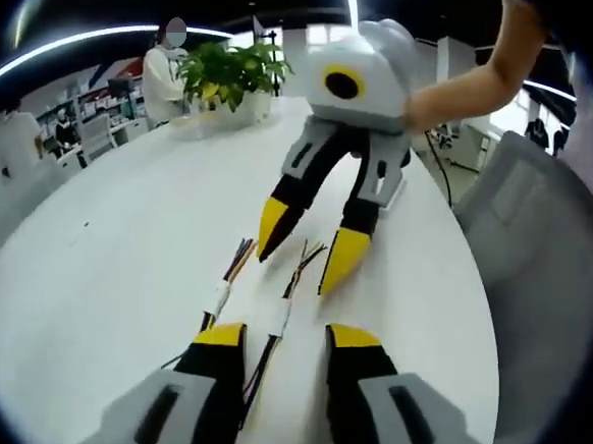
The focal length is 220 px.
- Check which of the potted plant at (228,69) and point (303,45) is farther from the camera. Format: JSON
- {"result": "point (303,45)"}
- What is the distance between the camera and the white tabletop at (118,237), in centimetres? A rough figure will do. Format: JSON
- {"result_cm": 23}
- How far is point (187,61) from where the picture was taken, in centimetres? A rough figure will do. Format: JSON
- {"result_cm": 49}
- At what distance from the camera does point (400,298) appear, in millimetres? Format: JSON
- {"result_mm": 166}
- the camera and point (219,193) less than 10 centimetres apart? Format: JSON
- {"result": false}
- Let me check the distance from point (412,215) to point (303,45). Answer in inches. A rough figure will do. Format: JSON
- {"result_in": 228}
